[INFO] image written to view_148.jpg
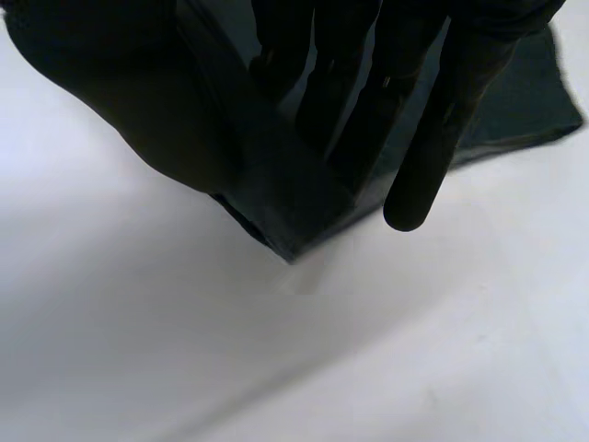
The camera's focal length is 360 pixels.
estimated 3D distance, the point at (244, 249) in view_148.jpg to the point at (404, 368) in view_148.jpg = 13cm
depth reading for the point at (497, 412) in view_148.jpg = 24cm
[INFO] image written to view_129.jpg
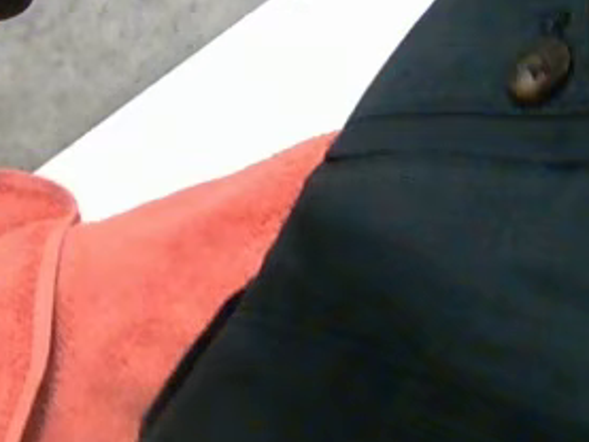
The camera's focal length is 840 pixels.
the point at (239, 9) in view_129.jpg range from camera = 73cm
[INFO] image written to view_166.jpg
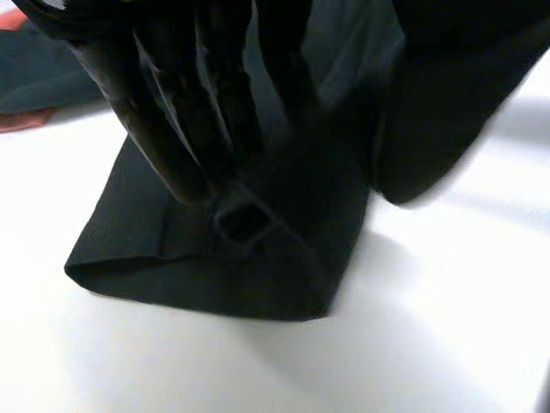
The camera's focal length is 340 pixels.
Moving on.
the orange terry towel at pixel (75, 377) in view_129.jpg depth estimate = 29cm
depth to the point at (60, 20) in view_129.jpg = 64cm
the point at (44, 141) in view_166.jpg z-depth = 29cm
